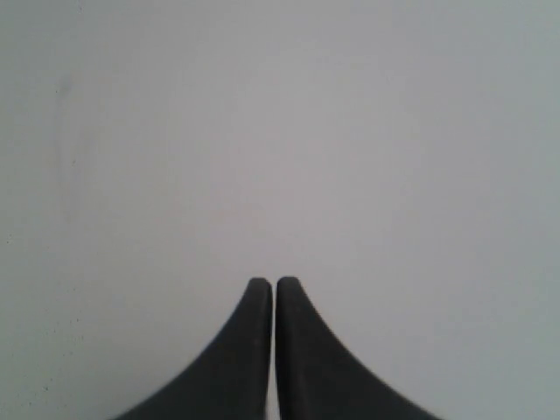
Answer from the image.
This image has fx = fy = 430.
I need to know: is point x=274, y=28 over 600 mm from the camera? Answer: no
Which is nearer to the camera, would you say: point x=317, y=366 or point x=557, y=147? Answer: point x=317, y=366
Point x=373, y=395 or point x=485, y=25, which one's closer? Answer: point x=373, y=395
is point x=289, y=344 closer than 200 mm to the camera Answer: yes
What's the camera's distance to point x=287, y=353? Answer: 80 mm
